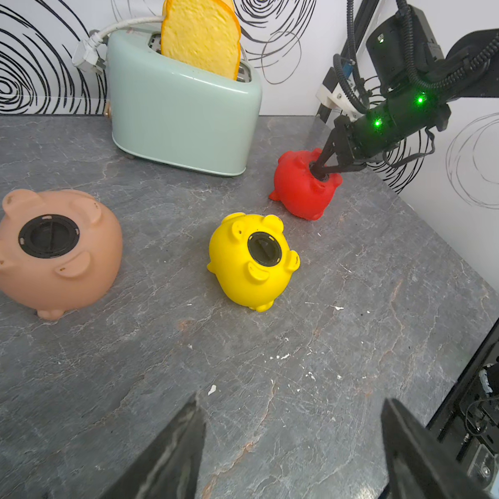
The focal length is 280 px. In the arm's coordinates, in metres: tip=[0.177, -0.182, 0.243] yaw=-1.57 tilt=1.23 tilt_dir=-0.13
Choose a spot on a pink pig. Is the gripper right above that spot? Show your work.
Pink pig: at (60, 277)
Spot straight below the gripper: (201, 481)
Gap right in the image ~ -0.159 m
Gap up in the image ~ 0.124 m
Image right, in the arm's axes = (cos(yaw), sin(yaw)) = (cos(-1.57), sin(-1.57)) = (0.001, -1.000)
Image up, in the arm's axes = (-sin(yaw), cos(yaw)) = (1.000, 0.001)
Move = gap right * image right + gap up * image up = -0.159 * (0.001, -1.000) + 0.124 * (1.000, 0.001) = (0.124, 0.159) m
Target = tip + move = (0.177, -0.182) + (0.124, 0.159) = (0.301, -0.023) m
Distance to move = sqrt(0.124**2 + 0.159**2) = 0.202 m
Lined up (within 0.02 m)? 0.202 >= 0.02, so no
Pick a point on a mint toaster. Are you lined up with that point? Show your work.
Mint toaster: at (184, 109)
Spot straight below the gripper: (201, 481)
Gap right in the image ~ -0.126 m
Gap up in the image ~ 0.408 m
Image right, in the arm's axes = (cos(yaw), sin(yaw)) = (cos(-1.57), sin(-1.57)) = (0.001, -1.000)
Image up, in the arm's axes = (-sin(yaw), cos(yaw)) = (1.000, 0.001)
Move = gap right * image right + gap up * image up = -0.126 * (0.001, -1.000) + 0.408 * (1.000, 0.001) = (0.408, 0.126) m
Target = tip + move = (0.177, -0.182) + (0.408, 0.126) = (0.585, -0.056) m
Distance to move = sqrt(0.408**2 + 0.126**2) = 0.427 m
Lined up (within 0.02 m)? 0.427 >= 0.02, so no
